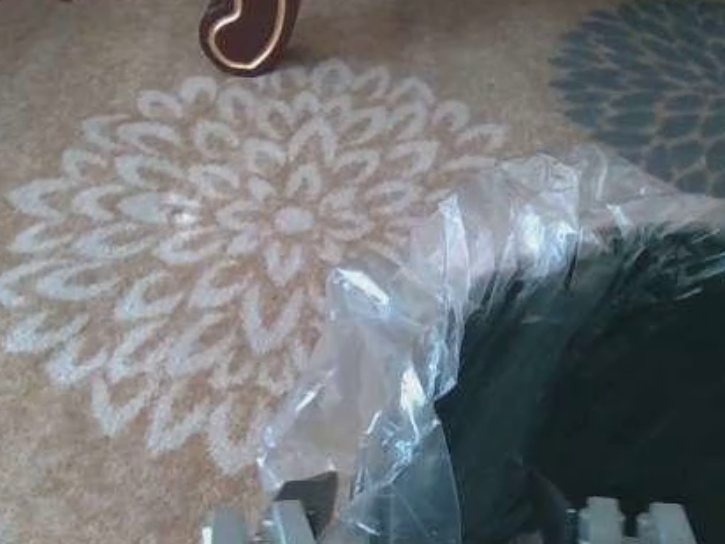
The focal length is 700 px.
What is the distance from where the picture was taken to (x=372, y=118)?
2.185 ft

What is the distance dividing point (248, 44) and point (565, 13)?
0.36 metres

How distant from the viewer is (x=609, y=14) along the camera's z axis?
799mm

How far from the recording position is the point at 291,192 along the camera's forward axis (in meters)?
0.60

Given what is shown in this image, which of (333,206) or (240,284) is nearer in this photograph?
(240,284)

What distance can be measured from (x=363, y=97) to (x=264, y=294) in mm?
254

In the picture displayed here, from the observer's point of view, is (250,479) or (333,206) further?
(333,206)

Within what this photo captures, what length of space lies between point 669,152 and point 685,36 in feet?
0.69

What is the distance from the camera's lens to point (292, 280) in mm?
536

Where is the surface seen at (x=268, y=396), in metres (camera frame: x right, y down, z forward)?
(-0.064, 0.085, 0.471)

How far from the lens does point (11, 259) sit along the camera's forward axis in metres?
0.54

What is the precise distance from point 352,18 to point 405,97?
0.471 ft

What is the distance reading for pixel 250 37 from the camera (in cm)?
67.6

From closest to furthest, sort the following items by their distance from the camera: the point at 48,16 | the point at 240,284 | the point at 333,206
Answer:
the point at 240,284, the point at 333,206, the point at 48,16

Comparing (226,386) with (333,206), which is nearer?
(226,386)

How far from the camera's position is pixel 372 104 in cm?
68.0

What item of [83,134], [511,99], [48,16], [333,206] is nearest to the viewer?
[333,206]

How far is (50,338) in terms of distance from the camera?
1.630 ft

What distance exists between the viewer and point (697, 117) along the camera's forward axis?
68.5 cm

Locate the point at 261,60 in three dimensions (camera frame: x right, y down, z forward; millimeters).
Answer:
(-96, -201, 693)

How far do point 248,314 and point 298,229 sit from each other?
91 millimetres

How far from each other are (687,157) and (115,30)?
58.0 cm

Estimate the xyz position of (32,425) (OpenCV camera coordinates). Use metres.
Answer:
(-0.213, 0.100, 0.452)
